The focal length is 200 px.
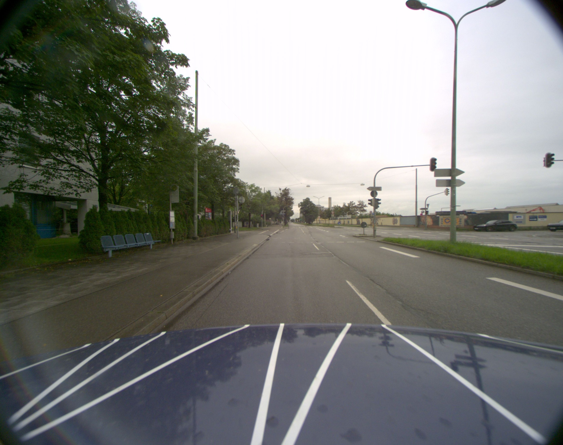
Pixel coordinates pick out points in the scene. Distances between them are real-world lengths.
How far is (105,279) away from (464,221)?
41.5m

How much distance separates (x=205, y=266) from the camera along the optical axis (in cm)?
707

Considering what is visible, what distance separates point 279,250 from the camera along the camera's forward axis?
11.3m

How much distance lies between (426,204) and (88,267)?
39824 mm

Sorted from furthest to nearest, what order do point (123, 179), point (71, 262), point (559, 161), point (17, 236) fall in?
point (559, 161), point (123, 179), point (71, 262), point (17, 236)

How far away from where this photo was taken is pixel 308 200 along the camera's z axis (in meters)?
79.6

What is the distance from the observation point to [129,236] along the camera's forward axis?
8.52 m

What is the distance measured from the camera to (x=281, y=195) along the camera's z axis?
228ft

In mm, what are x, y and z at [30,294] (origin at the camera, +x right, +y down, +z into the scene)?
(-5371, 1476, 4218)

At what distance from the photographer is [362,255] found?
352 inches

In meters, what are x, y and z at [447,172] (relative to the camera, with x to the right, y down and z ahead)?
(7.08, -2.23, 8.50)

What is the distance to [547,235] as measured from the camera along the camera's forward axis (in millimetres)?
19018

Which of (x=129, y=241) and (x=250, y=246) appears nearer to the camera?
(x=129, y=241)

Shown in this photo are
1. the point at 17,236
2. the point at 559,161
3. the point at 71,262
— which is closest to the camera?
the point at 17,236

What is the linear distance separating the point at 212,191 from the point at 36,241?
37.4ft

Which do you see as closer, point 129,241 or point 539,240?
point 129,241

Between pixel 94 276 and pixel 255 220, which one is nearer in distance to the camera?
pixel 94 276

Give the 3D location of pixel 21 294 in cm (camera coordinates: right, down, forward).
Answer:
(-553, 148, 420)

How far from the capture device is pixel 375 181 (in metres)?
16.1

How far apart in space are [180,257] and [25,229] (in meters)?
4.32

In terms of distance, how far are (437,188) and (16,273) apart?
14343 mm

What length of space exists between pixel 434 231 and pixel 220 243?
1111 inches

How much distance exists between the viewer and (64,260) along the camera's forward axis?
647 cm
